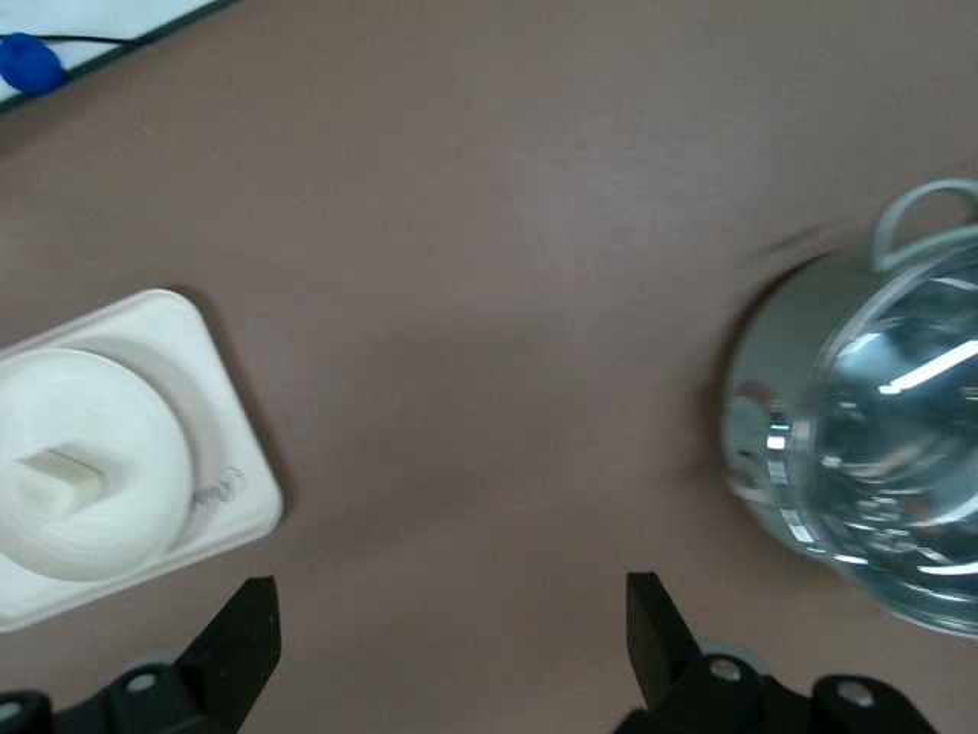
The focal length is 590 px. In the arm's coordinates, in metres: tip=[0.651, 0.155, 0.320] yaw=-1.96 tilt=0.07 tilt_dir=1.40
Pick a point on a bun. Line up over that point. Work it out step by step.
Bun: at (60, 474)
Going straight down, the gripper lands at: (500, 391)
Error right in the picture ≈ -0.342 m
Error up in the picture ≈ -0.058 m
Picture right, in the arm's axes = (cos(yaw), sin(yaw)) = (cos(-1.96), sin(-1.96)) = (-0.379, -0.925)
Picture up, in the arm's axes = (-sin(yaw), cos(yaw)) = (0.925, -0.379)
Move = error right · picture right + error up · picture up = -0.342 · (-0.379, -0.925) + (-0.058) · (0.925, -0.379) = (0.076, 0.338) m
Goal = tip + move = (0.651, 0.155) + (0.076, 0.338) = (0.727, 0.493) m
Length of the move = √(0.076² + 0.338²) = 0.346 m
Lined up before moving (within 0.02 m)? 0.346 ≥ 0.02, so no
